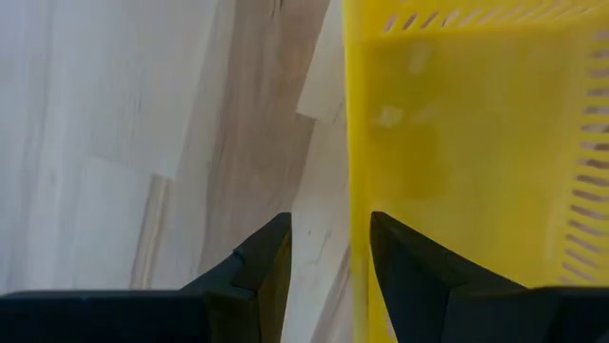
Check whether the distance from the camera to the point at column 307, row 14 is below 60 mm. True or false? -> false
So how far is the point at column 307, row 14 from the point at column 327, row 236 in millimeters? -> Around 102 mm, point to point.
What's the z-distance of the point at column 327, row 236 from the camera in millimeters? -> 154 mm from the camera.
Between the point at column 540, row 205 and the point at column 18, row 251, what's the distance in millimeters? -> I get 262 mm.
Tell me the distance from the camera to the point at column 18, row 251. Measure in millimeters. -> Roughly 159 mm from the viewpoint.
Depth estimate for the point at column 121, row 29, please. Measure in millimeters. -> Approximately 131 mm.
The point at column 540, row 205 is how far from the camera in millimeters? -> That's 144 mm.
